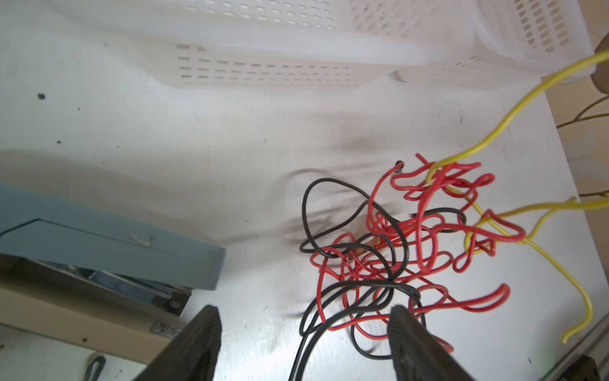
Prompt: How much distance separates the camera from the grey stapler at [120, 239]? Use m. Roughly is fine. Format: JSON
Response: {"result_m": 0.13}

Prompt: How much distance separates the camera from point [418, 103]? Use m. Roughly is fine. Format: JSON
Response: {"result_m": 0.30}

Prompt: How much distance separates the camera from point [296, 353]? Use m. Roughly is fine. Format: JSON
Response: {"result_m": 0.19}

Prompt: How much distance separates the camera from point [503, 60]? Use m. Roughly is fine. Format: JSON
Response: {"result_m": 0.20}

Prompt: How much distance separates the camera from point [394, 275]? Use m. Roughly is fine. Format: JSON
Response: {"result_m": 0.19}

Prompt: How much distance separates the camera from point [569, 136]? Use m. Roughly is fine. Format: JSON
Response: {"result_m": 0.47}

